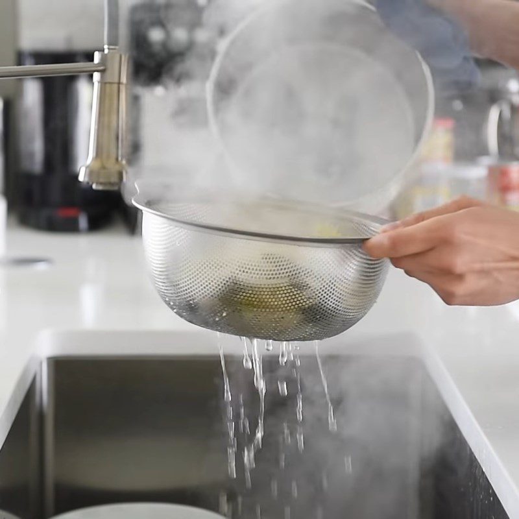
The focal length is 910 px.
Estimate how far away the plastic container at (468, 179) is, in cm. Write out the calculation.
Endpoints: (449, 181), (487, 181)
Actual size ≈ 7.7 cm
Size in the image = 487 - 449 = 38 px
Depth = focal length * actual size / size in the image = 910 * 7.7 / 38 = 184.4 cm
